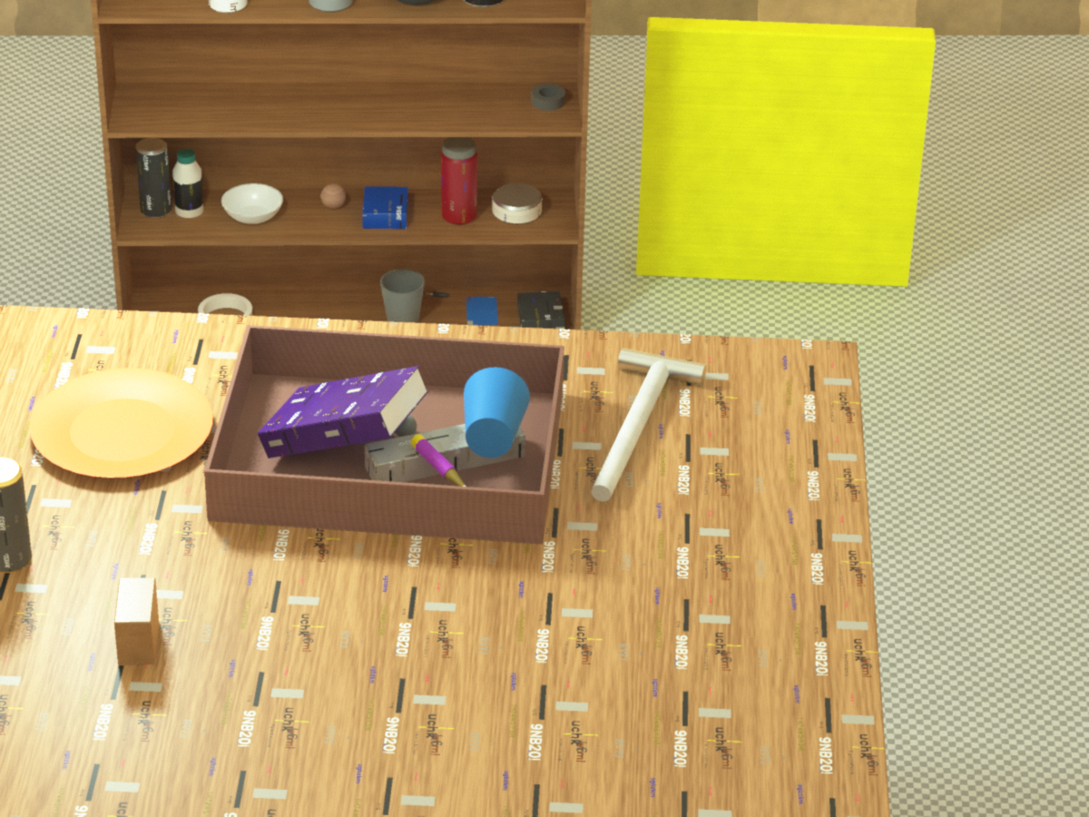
Work out how far the marker is from the camera's viewpoint. No need to be exact. Tell me briefly.

It's about 3.4m away.

Work out how far the cup is from the camera's viewpoint. No need to be exact. Tell me briefly.

It's about 3.4m away.

Work out how far the block located at x=136, y=621 is from the camera's viewpoint. No need to be exact. Tell me briefly.

It's about 3.2m away.

Work out how far the plate is from the camera's viewpoint. No need to be exact. Tell me briefly.

It's about 3.6m away.

0.07m wide hole, the block located at x=136, y=621 pass or not
Return a boolean.

true

wondering how long the block located at x=136, y=621 is
No need to be exact. Tell me briefly.

I'd say 0.1m.

